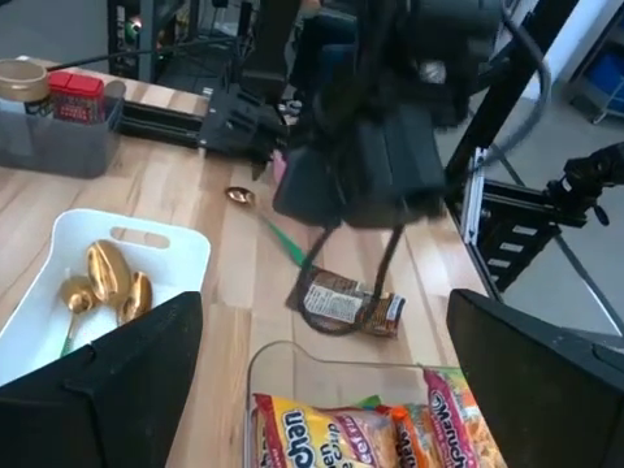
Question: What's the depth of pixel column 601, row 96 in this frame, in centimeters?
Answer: 425.6cm

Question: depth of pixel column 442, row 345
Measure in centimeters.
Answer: 48.9cm

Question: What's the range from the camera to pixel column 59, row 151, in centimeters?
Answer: 50.2cm

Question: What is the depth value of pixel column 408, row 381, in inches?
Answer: 17.3in

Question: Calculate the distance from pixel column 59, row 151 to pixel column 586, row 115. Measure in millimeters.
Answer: 5190mm

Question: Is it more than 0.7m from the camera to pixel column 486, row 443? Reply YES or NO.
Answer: NO

